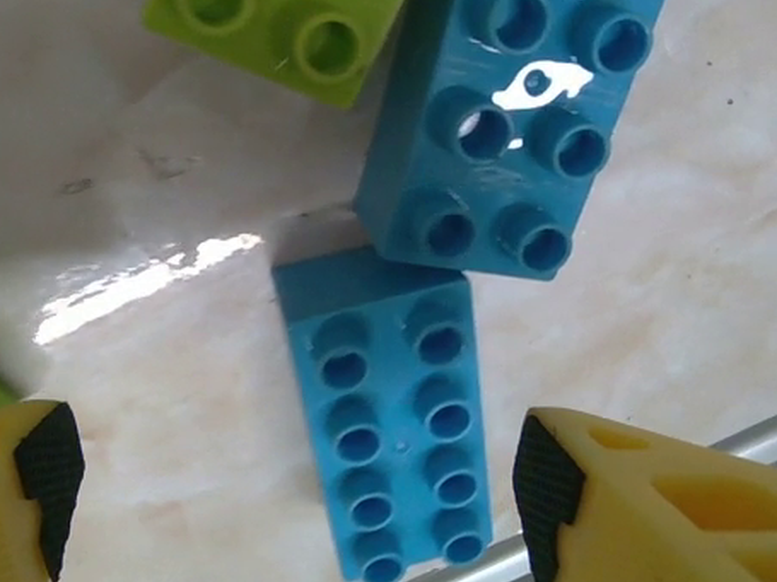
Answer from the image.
- Ignore everything else; how wide is the smaller blue lego seen at (391, 434)?
(A) 3.1 centimeters
(B) 5.3 centimeters
- (A)
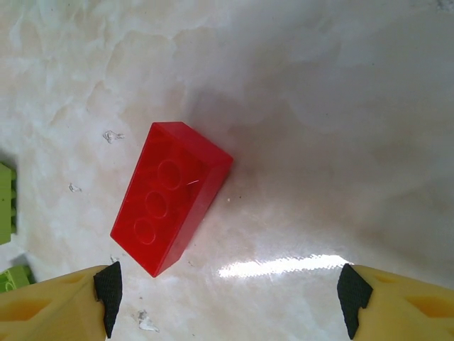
- Ignore everything else; how wide is the red lego seen at (170, 206)?
(A) 1.9 centimeters
(B) 3.7 centimeters
(C) 0.5 centimeters
(D) 1.0 centimeters
- (B)
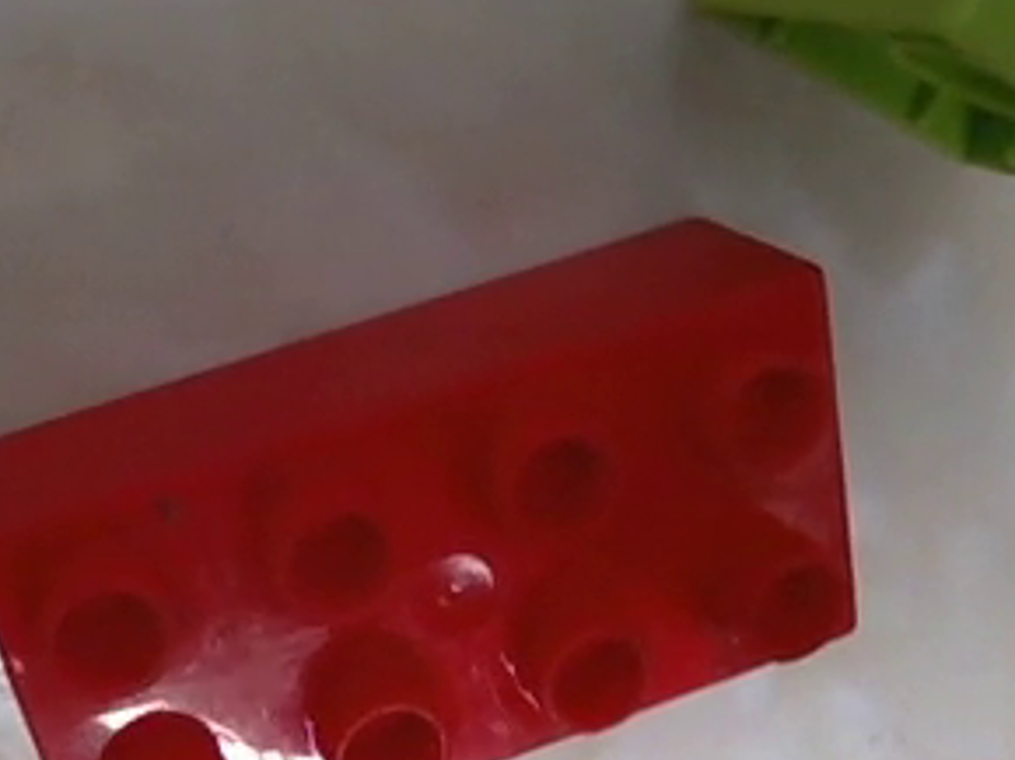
- Ignore everything else; how wide is the red eight-stud brick seen at (421, 544)?
(A) 3.5 centimeters
(B) 7.2 centimeters
- (A)
